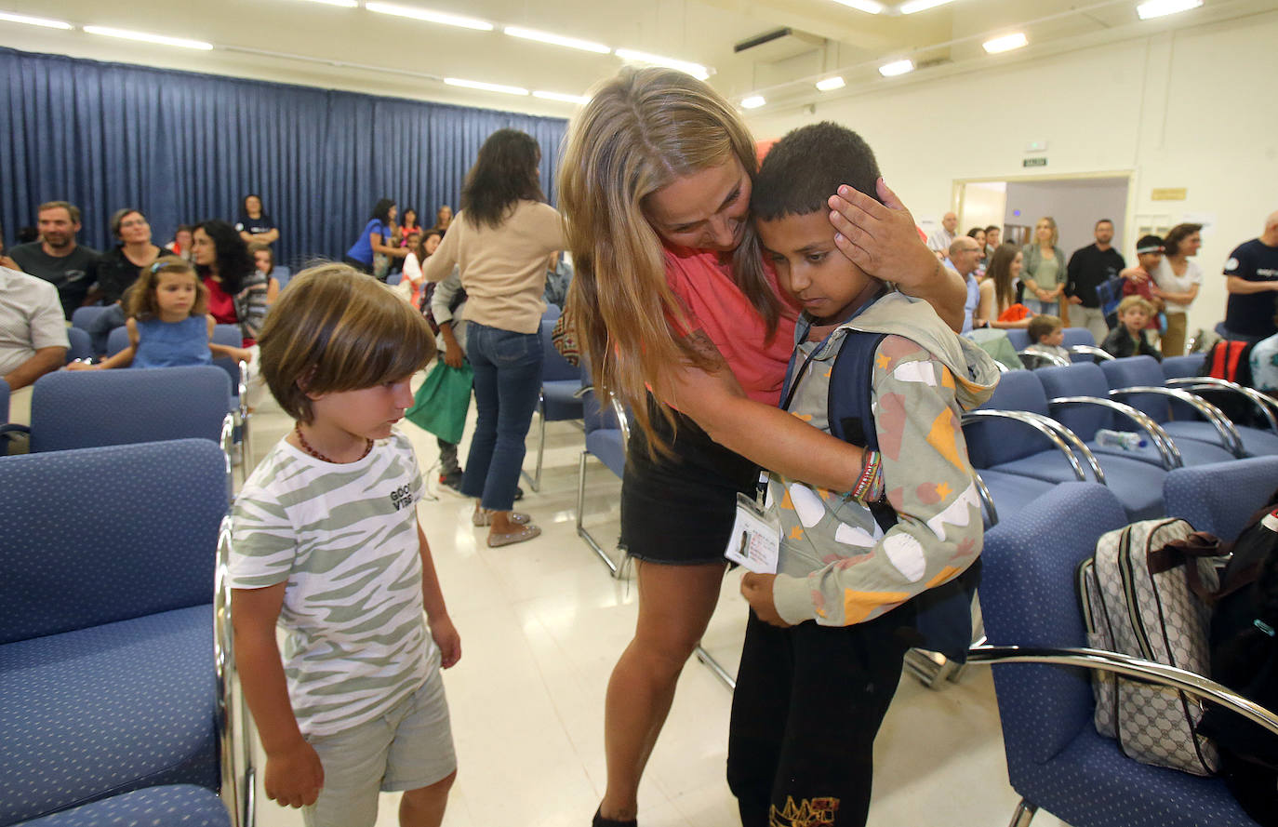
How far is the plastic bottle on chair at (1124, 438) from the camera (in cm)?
293.2
